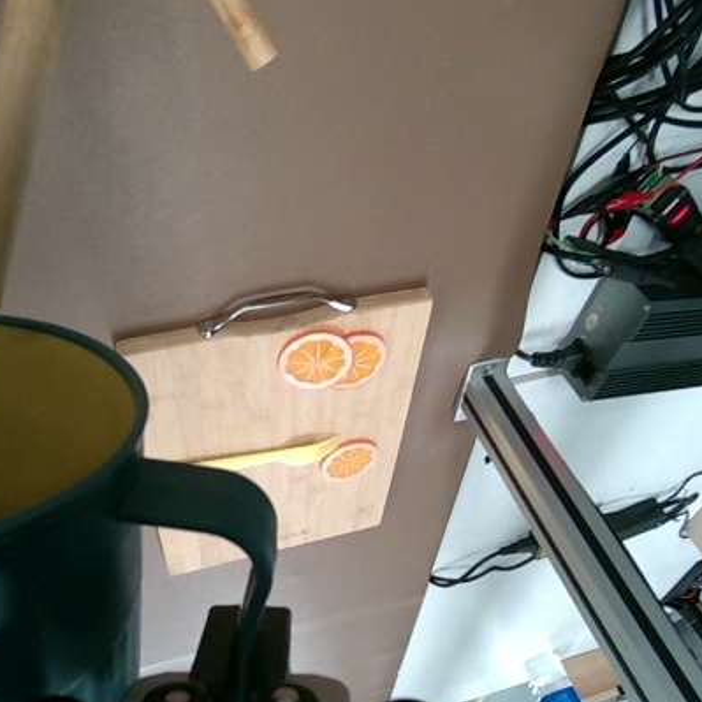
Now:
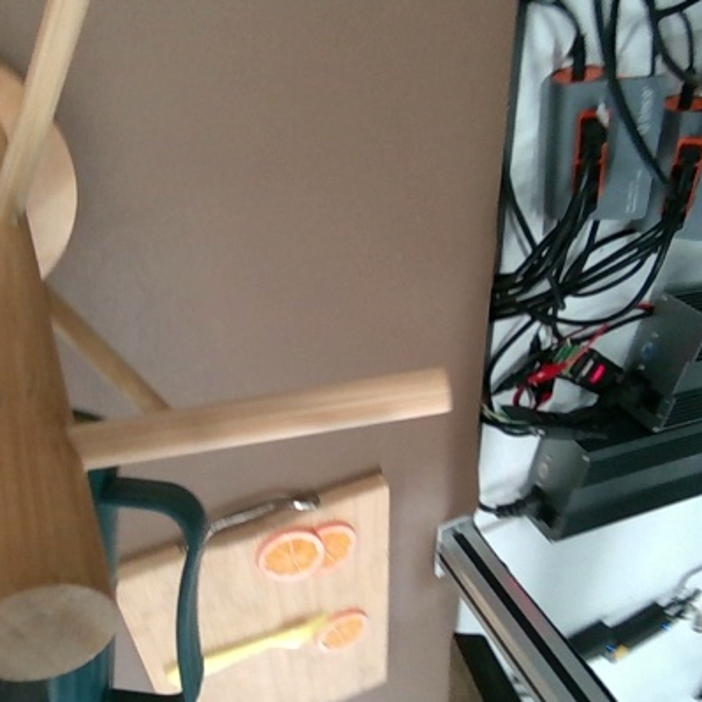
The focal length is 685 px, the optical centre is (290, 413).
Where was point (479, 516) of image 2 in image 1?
[513, 362]
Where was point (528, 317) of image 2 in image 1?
[626, 126]
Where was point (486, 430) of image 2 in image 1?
[544, 262]
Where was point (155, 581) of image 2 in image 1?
[168, 362]
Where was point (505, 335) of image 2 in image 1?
[595, 145]
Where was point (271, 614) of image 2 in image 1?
[281, 426]
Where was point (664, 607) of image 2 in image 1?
[661, 504]
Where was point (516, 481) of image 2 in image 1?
[558, 331]
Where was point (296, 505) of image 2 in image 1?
[331, 304]
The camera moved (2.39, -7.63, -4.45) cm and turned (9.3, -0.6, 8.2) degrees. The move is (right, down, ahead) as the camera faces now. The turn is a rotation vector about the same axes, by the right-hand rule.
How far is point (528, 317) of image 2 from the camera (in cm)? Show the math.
In image 1: (626, 126)
Lens distortion: small
Corrected for the turn = (626, 126) rotated by (-9.3, 0.6, -8.2) degrees = (581, 206)
Disparity in y = 206 - 317 = -111 px
Pixels from centre = 206 - 413 = -207 px
Depth = (focal length * move down - pixels from centre * move ahead) / disparity = (685 * (-7.63) - (-207) * (-4.45)) / (-111) = (-5226.55 - 921.15) / (-111) = -6147.7 / (-111) = 55.4 cm
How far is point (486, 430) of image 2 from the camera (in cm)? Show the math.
In image 1: (544, 262)
Lens distortion: small
Corrected for the turn = (544, 262) rotated by (-9.3, 0.6, -8.2) degrees = (530, 341)
Disparity in y = 341 - 430 = -89 px
Pixels from centre = 341 - 413 = -72 px
Depth = (focal length * move down - pixels from centre * move ahead) / disparity = (685 * (-7.63) - (-72) * (-4.45)) / (-89) = (-5226.55 - 320.4) / (-89) = -5546.95 / (-89) = 62.3 cm
